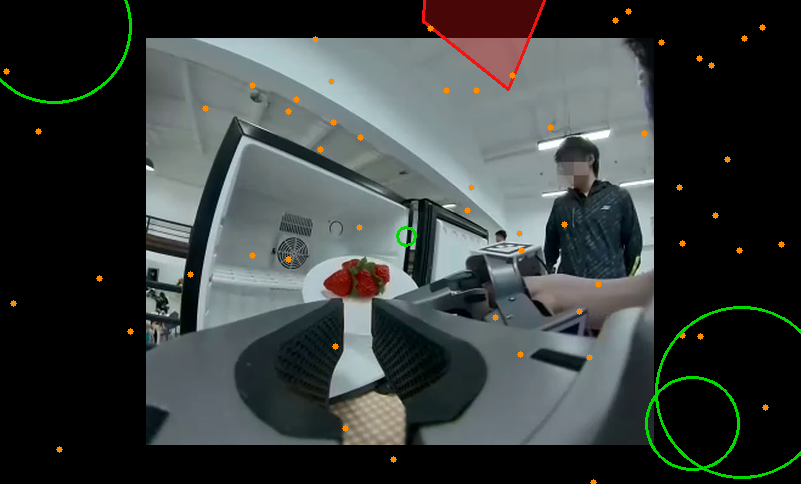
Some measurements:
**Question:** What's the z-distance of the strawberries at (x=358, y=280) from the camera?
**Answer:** 22.9 cm

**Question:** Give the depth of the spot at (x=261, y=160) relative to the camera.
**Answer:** 20.4 cm

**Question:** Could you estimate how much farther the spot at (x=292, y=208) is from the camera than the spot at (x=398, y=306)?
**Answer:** 30.7 cm

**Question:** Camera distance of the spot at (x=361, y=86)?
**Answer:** 128.1 cm

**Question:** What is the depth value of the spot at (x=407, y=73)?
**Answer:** 181.7 cm

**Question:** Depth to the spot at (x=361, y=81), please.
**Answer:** 128.0 cm

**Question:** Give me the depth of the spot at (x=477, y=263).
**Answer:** 21.2 cm

